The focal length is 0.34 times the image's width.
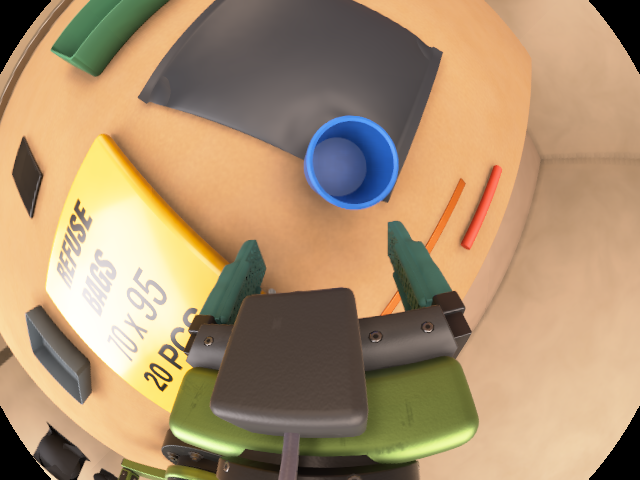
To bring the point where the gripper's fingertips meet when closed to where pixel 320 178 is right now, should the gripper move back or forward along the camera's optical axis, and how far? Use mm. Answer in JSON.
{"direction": "forward", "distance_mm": 37}

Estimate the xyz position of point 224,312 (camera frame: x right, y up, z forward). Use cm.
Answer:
(-4.7, -3.6, 9.6)

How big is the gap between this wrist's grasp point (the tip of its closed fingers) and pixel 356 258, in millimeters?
75

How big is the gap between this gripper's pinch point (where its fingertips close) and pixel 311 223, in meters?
0.05

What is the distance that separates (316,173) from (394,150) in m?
0.08

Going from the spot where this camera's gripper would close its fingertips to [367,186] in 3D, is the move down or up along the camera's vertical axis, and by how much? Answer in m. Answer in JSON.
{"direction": "up", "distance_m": 0.052}

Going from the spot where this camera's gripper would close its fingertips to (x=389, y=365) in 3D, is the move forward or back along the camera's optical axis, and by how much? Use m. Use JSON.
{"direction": "back", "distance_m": 0.104}

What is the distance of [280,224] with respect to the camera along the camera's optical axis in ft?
0.66

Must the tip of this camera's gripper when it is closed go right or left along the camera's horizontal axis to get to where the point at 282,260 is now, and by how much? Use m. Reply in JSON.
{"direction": "left", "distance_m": 0.039}

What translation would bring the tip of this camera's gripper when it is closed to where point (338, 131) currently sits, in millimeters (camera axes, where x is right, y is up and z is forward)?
(13, 94, 5)

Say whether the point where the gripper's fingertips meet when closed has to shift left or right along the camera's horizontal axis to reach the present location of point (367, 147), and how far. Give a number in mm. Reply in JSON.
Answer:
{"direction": "right", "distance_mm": 40}

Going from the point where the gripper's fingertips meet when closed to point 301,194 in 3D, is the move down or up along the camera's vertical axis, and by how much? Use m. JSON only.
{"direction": "up", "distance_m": 0.048}

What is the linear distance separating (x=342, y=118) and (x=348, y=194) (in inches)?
3.18

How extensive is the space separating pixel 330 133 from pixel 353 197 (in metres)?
0.06

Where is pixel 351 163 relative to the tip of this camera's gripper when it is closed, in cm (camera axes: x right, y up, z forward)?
(2.8, 7.7, 3.7)

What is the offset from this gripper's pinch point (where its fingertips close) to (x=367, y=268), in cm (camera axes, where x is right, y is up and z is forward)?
(4.9, -2.6, 6.9)

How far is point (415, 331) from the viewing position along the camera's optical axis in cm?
6.1

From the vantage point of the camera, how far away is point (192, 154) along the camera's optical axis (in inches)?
6.84

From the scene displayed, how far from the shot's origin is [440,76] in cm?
20.6

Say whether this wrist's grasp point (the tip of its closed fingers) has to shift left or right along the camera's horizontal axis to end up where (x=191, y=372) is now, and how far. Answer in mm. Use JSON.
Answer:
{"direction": "left", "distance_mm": 47}
